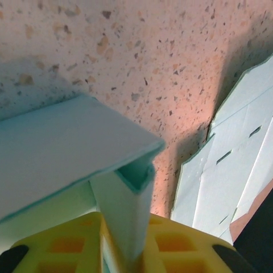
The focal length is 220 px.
- gap between jaw tips and the paper box at (46, 165)? (in cm) Number only.
= 5.9
